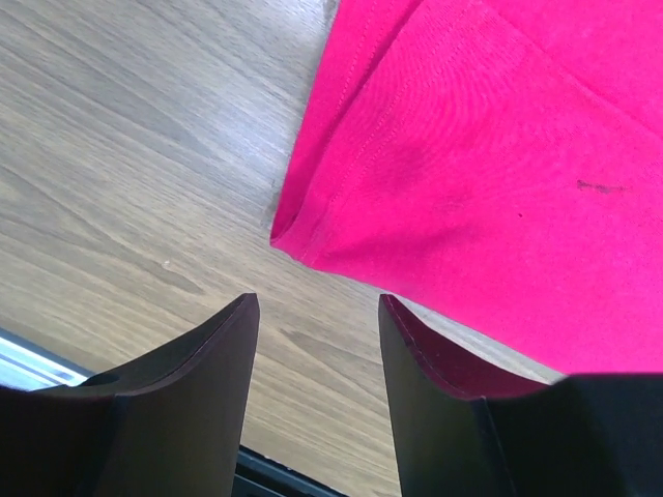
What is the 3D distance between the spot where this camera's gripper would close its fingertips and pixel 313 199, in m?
0.065

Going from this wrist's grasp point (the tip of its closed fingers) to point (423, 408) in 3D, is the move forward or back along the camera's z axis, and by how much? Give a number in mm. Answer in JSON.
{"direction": "back", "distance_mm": 73}

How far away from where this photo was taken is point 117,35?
0.568 feet

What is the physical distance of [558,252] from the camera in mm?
200

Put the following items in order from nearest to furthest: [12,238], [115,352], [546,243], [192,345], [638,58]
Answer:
[192,345]
[638,58]
[546,243]
[12,238]
[115,352]

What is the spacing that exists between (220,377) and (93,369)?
211mm

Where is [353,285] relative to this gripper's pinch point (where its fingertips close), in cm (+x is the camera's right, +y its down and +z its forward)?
(1.7, -0.2, 7.1)

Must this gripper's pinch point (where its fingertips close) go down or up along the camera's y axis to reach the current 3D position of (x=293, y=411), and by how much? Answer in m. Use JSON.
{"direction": "down", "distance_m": 0.085}

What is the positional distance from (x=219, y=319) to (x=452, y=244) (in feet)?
0.415

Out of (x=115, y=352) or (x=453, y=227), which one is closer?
(x=453, y=227)

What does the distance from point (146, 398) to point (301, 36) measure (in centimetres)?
15.6

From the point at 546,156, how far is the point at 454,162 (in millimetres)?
41

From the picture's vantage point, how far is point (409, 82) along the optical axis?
0.171 metres

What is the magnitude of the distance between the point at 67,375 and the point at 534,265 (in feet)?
0.963

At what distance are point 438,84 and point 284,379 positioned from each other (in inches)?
7.42

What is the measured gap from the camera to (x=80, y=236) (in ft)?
0.715

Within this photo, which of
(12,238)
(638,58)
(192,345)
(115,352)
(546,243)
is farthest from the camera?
(115,352)

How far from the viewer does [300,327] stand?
9.30 inches

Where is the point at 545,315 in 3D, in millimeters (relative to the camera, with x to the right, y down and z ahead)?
(113, 33, 216)

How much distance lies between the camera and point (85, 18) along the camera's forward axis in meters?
0.171

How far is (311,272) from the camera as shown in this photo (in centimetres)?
21.9

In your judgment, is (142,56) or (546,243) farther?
(546,243)

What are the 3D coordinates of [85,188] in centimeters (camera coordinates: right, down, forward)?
(-12.7, -3.3, 20.5)

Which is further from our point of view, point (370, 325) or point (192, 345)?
point (370, 325)

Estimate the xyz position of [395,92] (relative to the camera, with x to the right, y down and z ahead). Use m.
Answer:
(0.026, -0.069, 0.174)

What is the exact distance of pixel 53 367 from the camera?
26.3 centimetres

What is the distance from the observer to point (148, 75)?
0.179 meters
